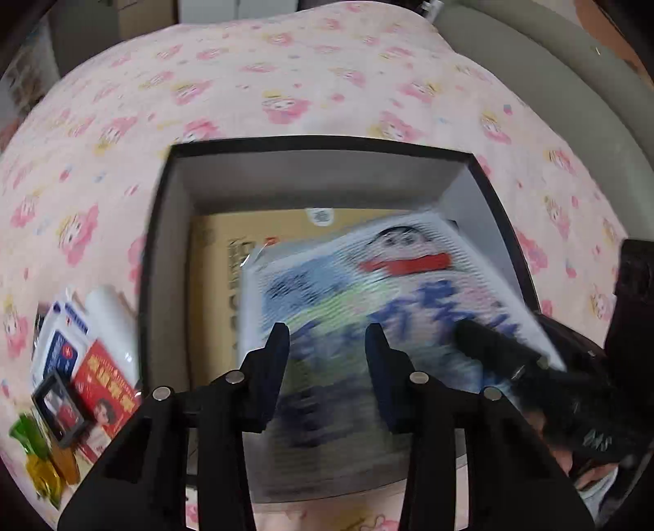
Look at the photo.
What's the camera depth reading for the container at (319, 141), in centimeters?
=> 19.0
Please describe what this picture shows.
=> Black gripper fingers reach toward an open box holding a printed plastic package and a tan item, on a pink-patterned cloth with small items to the left.
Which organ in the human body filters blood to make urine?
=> The kidney
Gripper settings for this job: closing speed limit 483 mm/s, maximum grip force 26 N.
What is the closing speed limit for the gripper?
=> The closing speed limit is 483 mm/s.
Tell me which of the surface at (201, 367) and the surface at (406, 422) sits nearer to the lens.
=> surface at (406, 422)
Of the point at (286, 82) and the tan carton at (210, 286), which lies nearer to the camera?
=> tan carton
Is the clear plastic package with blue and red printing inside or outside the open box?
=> Inside
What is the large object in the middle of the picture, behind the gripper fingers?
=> It is an open grey box with a black rim.
